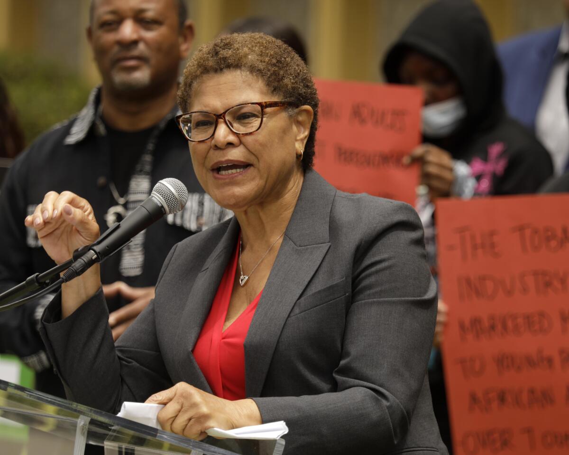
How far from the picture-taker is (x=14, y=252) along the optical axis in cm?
704

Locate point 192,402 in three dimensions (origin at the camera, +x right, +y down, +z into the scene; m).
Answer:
(-0.20, 0.39, 3.97)

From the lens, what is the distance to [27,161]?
7262 millimetres

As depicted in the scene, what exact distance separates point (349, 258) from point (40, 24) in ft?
85.1

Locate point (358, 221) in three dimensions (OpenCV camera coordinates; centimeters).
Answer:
(19, -2, 460)

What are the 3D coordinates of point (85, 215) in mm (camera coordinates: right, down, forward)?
(-530, -31, 4789)

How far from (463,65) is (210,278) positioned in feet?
12.2

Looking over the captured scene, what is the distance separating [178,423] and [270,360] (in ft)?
1.53

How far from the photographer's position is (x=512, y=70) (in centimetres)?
1088

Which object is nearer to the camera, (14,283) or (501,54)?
(14,283)

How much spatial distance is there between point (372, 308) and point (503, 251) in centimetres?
285

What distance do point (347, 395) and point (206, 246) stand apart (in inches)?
49.8

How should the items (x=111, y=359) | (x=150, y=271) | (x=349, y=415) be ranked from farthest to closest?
(x=150, y=271)
(x=111, y=359)
(x=349, y=415)

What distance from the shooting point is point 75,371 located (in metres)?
4.86

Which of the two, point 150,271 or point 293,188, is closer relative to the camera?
point 293,188

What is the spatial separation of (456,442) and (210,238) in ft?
6.25

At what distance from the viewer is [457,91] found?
28.0 feet

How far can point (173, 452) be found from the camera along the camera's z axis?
353 centimetres

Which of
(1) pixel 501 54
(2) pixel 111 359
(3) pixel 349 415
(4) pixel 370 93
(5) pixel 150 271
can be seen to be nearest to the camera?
(3) pixel 349 415

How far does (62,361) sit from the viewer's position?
490 cm

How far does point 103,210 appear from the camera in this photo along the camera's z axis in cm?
693

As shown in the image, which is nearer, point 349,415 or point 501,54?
point 349,415

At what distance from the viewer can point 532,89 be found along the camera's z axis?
33.9 feet
